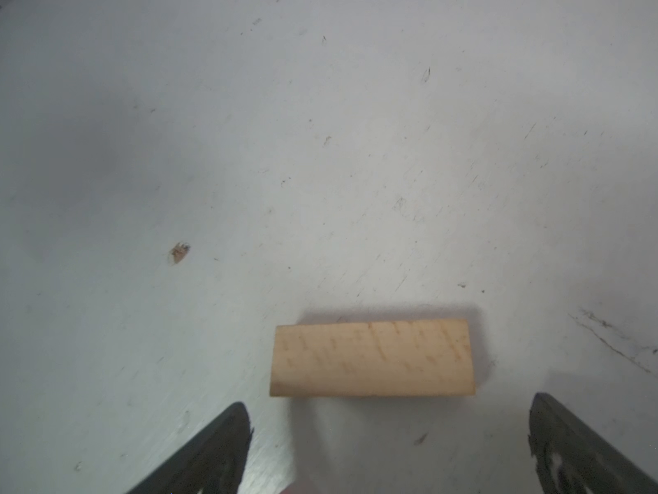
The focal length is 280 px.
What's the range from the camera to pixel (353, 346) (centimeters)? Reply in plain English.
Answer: Along the camera's viewing axis, pixel (353, 346) is 9.4 cm out.
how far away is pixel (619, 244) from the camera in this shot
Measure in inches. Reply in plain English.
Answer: From the lens, pixel (619, 244) is about 3.7 in away.
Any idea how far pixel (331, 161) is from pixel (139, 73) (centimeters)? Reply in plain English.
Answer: The direct distance between pixel (331, 161) and pixel (139, 73) works out to 15.7 cm.
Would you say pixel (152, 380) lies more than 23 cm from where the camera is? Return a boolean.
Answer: False
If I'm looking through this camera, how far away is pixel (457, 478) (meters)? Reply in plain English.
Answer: In this image, the depth of pixel (457, 478) is roughly 0.085 m.
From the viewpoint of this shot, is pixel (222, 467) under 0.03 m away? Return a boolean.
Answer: False
